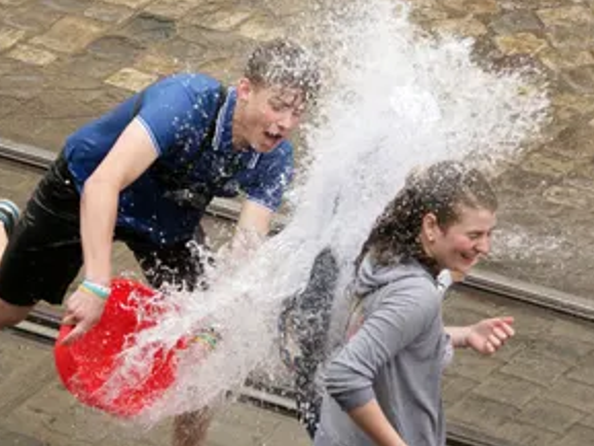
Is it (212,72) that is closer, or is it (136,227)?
(136,227)

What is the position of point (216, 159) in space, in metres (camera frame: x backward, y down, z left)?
(-12.04, -0.21, 0.26)

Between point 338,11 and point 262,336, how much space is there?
25.6 ft

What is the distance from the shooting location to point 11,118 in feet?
58.5

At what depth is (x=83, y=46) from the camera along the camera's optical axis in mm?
18991

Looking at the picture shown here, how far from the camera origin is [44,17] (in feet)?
63.8

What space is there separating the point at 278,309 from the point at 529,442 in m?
2.42

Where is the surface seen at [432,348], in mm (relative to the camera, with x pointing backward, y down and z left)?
(-10362, 347, -375)

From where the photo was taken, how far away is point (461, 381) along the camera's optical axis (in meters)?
14.9

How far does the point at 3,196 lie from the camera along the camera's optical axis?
16.7m

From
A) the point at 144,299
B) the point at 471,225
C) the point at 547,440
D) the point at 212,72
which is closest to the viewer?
the point at 471,225

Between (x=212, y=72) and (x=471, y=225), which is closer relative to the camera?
(x=471, y=225)

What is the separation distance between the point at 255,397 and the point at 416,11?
18.5ft

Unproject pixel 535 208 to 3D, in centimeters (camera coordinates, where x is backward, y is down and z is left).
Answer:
(-1695, -7, -108)

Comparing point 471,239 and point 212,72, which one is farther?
point 212,72

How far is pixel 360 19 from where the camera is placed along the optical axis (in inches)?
797

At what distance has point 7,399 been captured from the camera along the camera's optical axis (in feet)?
47.0

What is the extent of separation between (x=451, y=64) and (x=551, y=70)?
0.57m

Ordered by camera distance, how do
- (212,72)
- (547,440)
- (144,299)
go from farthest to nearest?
(212,72) > (547,440) > (144,299)

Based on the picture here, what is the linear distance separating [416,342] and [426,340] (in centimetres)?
6

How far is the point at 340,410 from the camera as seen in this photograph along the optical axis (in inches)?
415

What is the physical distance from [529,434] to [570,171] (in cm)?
335

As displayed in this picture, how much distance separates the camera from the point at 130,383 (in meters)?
12.1
